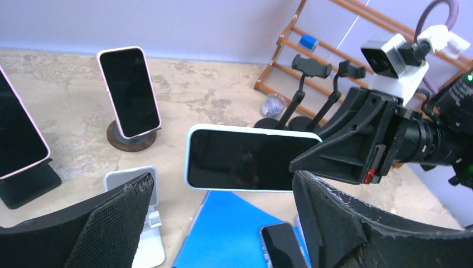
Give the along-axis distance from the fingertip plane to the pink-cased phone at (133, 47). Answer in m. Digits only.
0.291
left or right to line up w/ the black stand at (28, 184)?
left
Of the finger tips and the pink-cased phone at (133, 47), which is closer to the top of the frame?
the pink-cased phone at (133, 47)
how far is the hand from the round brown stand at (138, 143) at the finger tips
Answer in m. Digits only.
0.374
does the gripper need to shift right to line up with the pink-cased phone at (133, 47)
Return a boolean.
false
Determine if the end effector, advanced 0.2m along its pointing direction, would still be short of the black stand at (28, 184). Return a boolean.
false
